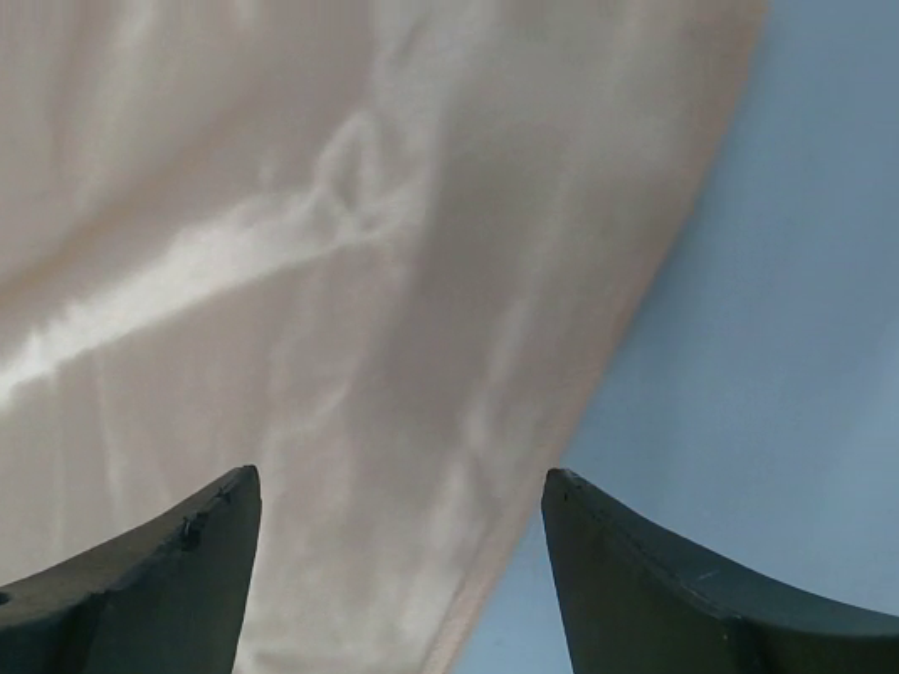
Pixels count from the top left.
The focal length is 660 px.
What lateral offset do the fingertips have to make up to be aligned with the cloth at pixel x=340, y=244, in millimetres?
18mm left

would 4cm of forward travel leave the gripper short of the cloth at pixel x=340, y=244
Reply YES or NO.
YES

